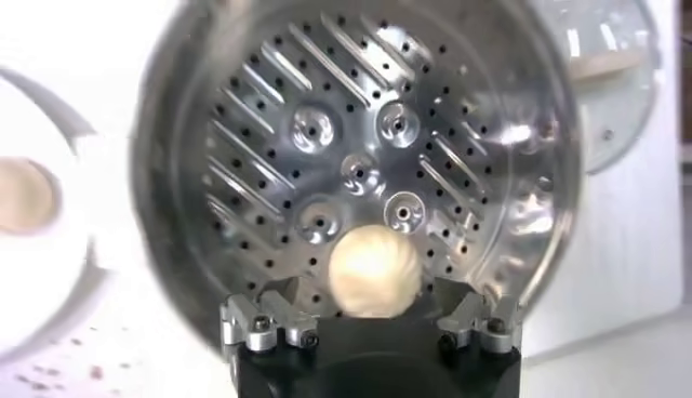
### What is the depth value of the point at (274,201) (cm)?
28.1

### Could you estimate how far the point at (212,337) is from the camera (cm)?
23.6

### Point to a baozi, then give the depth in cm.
(373,270), 26.5 centimetres

